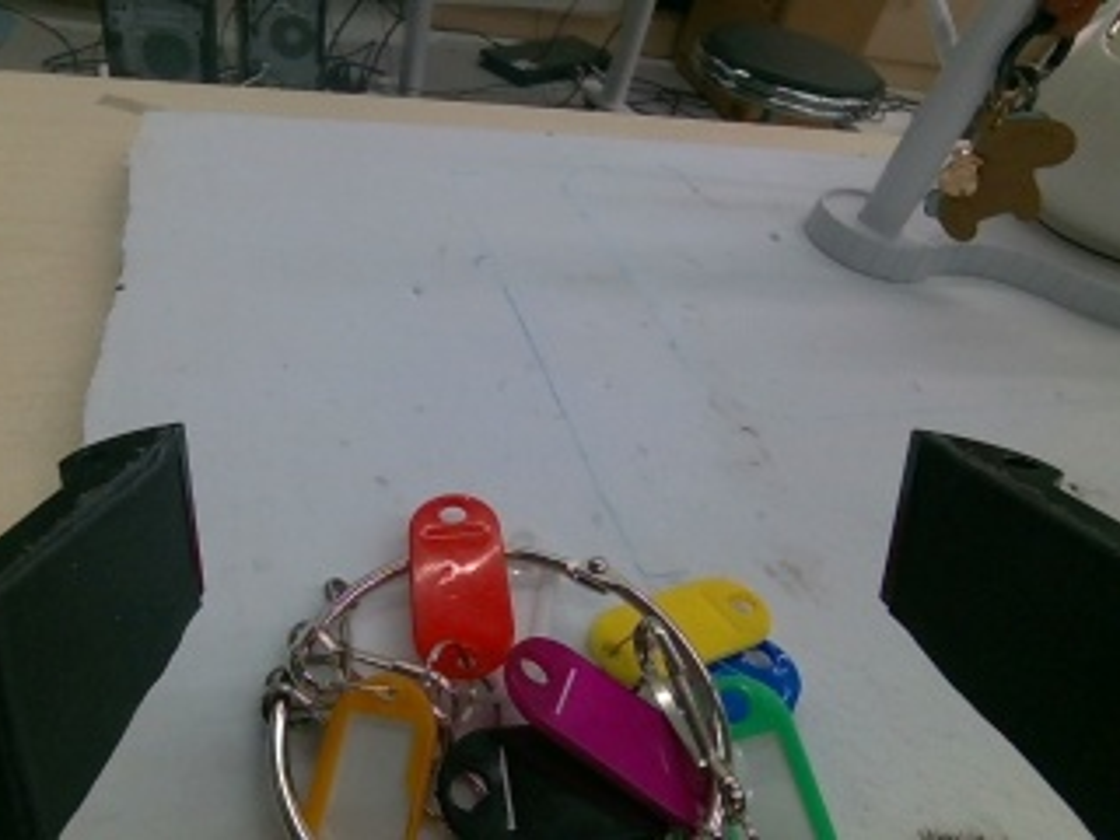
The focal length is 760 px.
Operator: If you convert top-origin pixel y to y-up coordinates using y' = height - y, which has the larger y', the magenta tag @ 575,705 or the tan bear charm?
(A) the tan bear charm
(B) the magenta tag
Robot: (A)
Operator: Going from the top of the image toward the bottom, which do you get to later: the magenta tag @ 575,705 or the tan bear charm?
(A) the magenta tag
(B) the tan bear charm
Robot: (A)
Operator: Scanning the image right to left, which of the tan bear charm or the magenta tag @ 575,705 would the arm reach last?
(A) the magenta tag
(B) the tan bear charm
Robot: (A)
Operator: If the camera's view of one object were obstructed by the other after lining them up, which would be doing the obstructing, the magenta tag @ 575,705 or the tan bear charm?
(A) the magenta tag
(B) the tan bear charm
Robot: (A)
Operator: A tight bounding box around the tan bear charm must grow to also include the magenta tag @ 575,705. Which side edge has to be pushed outward, the right or left one?
(A) left
(B) right
Robot: (A)
Operator: If the magenta tag @ 575,705 and the tan bear charm were towed in a line straight toward the camera, would the magenta tag @ 575,705 be in front?
(A) no
(B) yes
Robot: (B)
